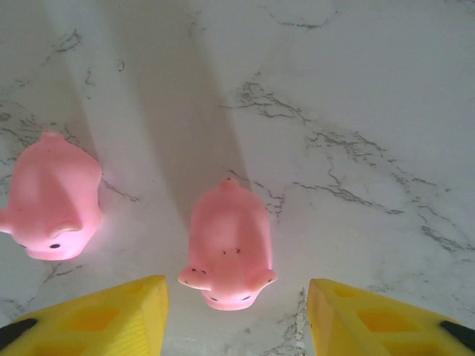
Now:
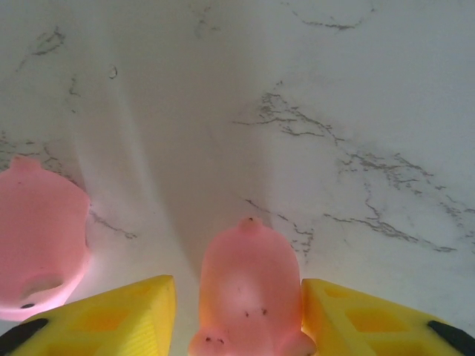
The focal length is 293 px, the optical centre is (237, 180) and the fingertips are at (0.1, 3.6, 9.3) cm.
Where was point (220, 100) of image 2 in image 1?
[208, 88]
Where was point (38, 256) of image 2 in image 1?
[63, 208]
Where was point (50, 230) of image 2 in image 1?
[71, 188]
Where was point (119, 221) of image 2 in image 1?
[125, 187]
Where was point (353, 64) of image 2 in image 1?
[320, 57]
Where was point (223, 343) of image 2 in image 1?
[205, 273]
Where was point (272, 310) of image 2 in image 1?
[244, 249]
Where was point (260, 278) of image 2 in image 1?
[234, 225]
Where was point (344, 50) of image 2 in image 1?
[312, 45]
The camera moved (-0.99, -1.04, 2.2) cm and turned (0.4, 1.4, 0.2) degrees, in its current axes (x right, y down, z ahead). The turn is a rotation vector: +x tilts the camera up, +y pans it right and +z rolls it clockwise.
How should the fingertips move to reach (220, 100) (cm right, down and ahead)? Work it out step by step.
Same point in image 1: (208, 88)
Lens distortion: small
Without the rotation = (208, 88) rotated by (-0.4, -1.4, -0.2) degrees = (201, 90)
Parallax in x = 201 - 220 = -19 px
Pixels from centre = 201 - 237 = -36 px
Depth = (focal length * move right - pixels from centre * move ahead) / parallax = (293 * (-0.99) - (-36) * 2.2) / (-19) = (-290.07 - (-79.2)) / (-19) = -210.87 / (-19) = 11.1 cm
Right of the camera = (x - centre x) * depth / focal length = (220 - 237) * 11.1 / 293 = -0.6 cm
Down from the camera = (y - centre y) * depth / focal length = (100 - 180) * 11.1 / 293 = -3.0 cm
Offset = (right, down, depth) - fingertips = (-0.6, -3.0, 11.1) - (0.1, 3.6, 9.3) = (-0.7, -6.6, 1.8) cm
Between the fingers? no
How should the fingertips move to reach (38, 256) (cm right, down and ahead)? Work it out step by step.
Same point in image 1: (63, 208)
Lens distortion: small
Without the rotation = (63, 208) rotated by (-0.4, -1.4, -0.2) degrees = (53, 211)
Parallax in y = 211 - 256 = -45 px
Pixels from centre = 211 - 180 = 31 px
Depth = (focal length * move down - pixels from centre * move ahead) / parallax = (293 * (-1.04) - 31 * 2.2) / (-45) = (-304.72 - 68.2) / (-45) = -372.92 / (-45) = 8.3 cm
Right of the camera = (x - centre x) * depth / focal length = (38 - 237) * 8.3 / 293 = -5.6 cm
Down from the camera = (y - centre y) * depth / focal length = (256 - 180) * 8.3 / 293 = 2.2 cm
Offset = (right, down, depth) - fingertips = (-5.6, 2.2, 8.3) - (0.1, 3.6, 9.3) = (-5.7, -1.4, -1.0) cm
Between the fingers? no
